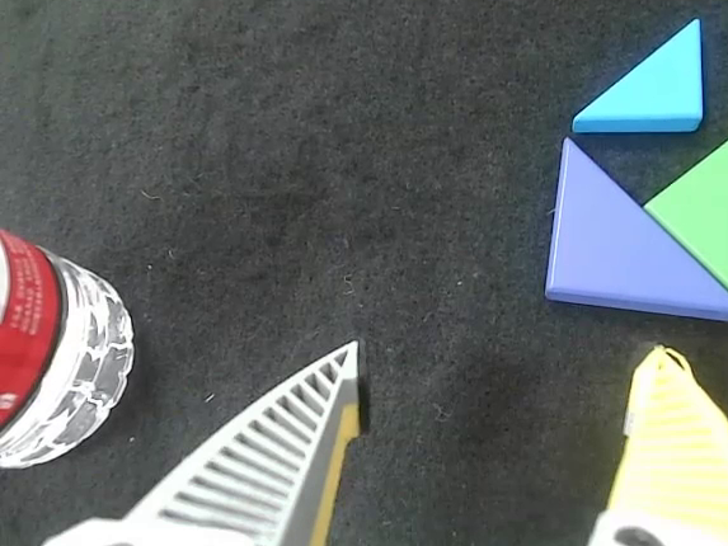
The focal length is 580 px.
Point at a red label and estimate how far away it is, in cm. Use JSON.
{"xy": [51, 343], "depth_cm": 14.0}
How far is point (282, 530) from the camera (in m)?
0.078
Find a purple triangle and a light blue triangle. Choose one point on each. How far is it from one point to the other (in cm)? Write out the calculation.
Purple triangle: pixel (610, 259), depth ≈ 14.7 cm
Light blue triangle: pixel (654, 88), depth ≈ 16.2 cm
Difference across the image ≈ 5.1 cm
Depth difference = 16.2 - 14.7 = 1.5 cm
Total distance = √(difference across the image² + depth difference²) = √(5.1² + 1.5²) = 5.3 cm
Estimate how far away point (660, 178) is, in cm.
16.2
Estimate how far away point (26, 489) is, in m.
0.170
